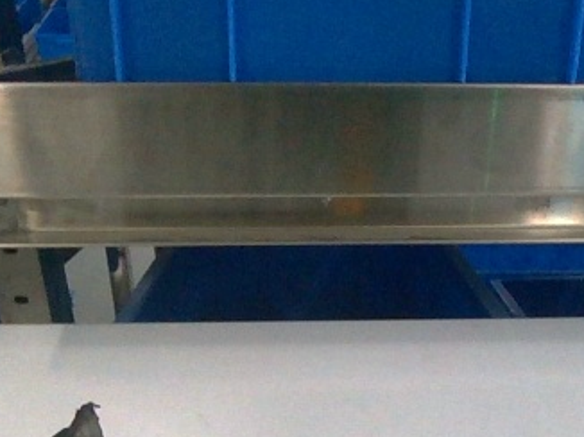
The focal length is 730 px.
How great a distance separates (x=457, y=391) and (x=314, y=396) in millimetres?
90

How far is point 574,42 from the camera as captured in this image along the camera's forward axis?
422mm

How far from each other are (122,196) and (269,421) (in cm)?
16.5

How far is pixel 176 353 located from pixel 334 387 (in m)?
0.111

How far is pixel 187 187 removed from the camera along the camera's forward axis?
450 mm

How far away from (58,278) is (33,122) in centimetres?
26.4

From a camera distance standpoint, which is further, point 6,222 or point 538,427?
point 6,222

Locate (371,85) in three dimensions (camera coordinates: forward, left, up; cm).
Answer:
(42.5, -4.6, 7.6)

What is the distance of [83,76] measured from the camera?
0.445 meters

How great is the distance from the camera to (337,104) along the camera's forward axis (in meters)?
0.428

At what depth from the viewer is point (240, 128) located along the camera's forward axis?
17.10 inches

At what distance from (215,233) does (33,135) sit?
0.397 ft

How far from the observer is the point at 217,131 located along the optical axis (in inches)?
17.15

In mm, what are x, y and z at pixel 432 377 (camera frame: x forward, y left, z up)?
(452, -90, -102)

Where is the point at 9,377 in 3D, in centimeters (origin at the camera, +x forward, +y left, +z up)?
(46.4, 18.0, -10.2)

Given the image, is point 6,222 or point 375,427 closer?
point 375,427

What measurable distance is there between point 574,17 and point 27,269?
1.554 feet

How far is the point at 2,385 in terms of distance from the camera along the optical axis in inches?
17.95

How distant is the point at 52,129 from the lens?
1.436ft

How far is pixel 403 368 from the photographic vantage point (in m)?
0.460
